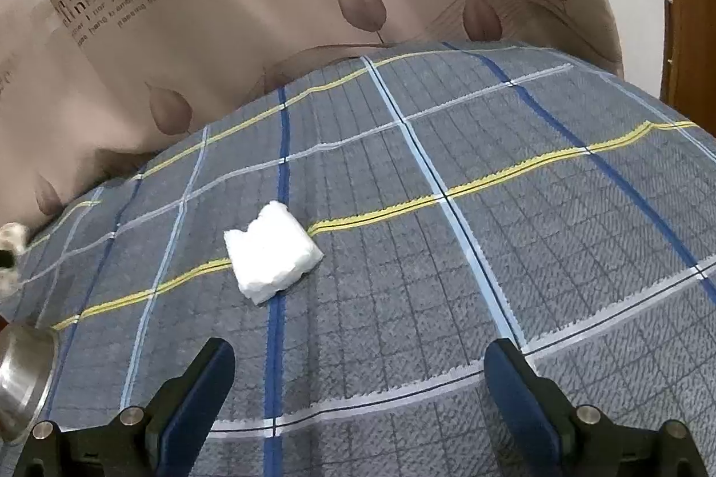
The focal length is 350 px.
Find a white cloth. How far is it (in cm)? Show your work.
Location: (274, 253)
Edges: (234, 273), (303, 229)
Size in the image = sqrt((303 - 234)^2 + (273 - 229)^2) = 82 px
Physical size ≈ 4.4 cm
Distance = focal length * physical size / size in the image = 350 * 4.4 / 82 = 18.8 cm
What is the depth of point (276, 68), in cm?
37.5
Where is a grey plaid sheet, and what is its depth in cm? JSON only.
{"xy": [483, 195], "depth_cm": 18.9}
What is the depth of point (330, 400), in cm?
13.0
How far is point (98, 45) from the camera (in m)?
0.275
